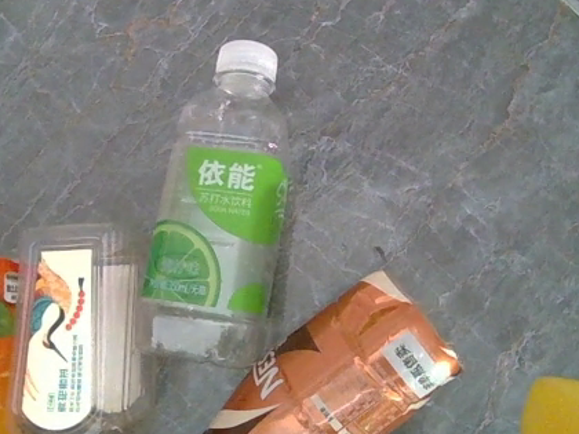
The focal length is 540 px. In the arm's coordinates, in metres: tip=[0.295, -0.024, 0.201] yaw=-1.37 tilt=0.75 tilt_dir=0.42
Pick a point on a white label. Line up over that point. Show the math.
White label: at (57, 398)
Going straight down, the gripper lands at: (318, 370)
Offset right in the picture ≈ -0.111 m
Offset up in the picture ≈ -0.012 m
Picture right, in the arm's axes = (cos(yaw), sin(yaw)) = (cos(-1.37), sin(-1.37)) = (0.199, -0.980)
Picture up, in the arm's axes = (-sin(yaw), cos(yaw)) = (0.980, 0.199)
Move = offset right * picture right + offset up * picture up = -0.111 * (0.199, -0.980) + (-0.012) * (0.980, 0.199) = (-0.034, 0.106) m
Goal = tip + move = (0.295, -0.024) + (-0.034, 0.106) = (0.261, 0.082) m
Distance to move = sqrt((-0.034)^2 + 0.106^2) = 0.111 m
Lined up to begin with (within 0.02 m)? 0.111 >= 0.02, so no
